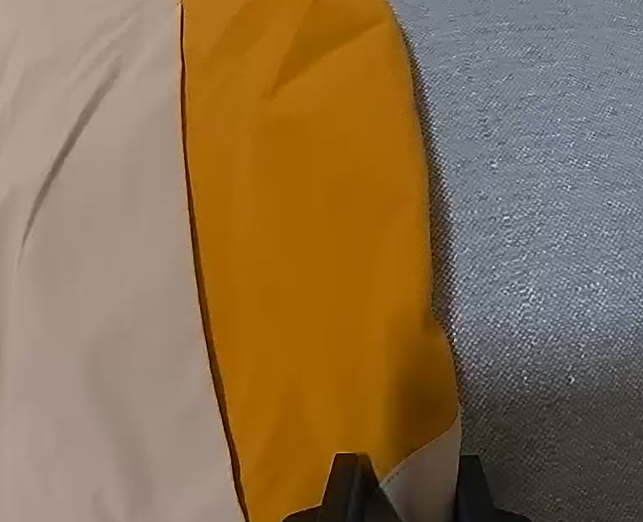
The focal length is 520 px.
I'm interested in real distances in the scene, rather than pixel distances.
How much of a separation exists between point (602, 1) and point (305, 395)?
0.545 feet

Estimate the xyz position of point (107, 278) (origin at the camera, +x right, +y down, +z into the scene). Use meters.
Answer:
(-0.064, 0.004, 0.146)

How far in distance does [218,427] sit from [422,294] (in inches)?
2.44

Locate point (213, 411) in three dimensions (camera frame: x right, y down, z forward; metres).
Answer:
(-0.029, 0.038, 0.130)

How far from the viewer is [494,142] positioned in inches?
5.65

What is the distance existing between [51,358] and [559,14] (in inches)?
7.83

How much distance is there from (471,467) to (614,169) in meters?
0.096

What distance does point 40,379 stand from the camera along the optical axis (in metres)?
0.143

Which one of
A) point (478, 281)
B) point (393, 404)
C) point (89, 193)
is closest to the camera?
point (393, 404)

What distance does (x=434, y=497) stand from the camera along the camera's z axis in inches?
4.04

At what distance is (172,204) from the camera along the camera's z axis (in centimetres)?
14.9

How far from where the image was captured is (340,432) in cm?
11.4

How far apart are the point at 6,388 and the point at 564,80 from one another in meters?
0.203

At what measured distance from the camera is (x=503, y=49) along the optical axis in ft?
0.498

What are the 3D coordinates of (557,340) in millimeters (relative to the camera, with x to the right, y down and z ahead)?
(61, 20, 123)

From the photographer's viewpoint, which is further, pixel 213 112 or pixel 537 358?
pixel 213 112

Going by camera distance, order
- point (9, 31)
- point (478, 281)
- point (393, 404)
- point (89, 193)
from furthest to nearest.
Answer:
point (9, 31) → point (89, 193) → point (478, 281) → point (393, 404)

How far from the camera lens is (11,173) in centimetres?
16.5

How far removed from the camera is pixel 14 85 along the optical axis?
18.0 cm

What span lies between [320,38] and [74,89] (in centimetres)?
9.3

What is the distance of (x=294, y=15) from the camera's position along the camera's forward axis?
148 millimetres

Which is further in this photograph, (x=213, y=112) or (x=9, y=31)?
(x=9, y=31)

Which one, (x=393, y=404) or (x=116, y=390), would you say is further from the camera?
(x=116, y=390)
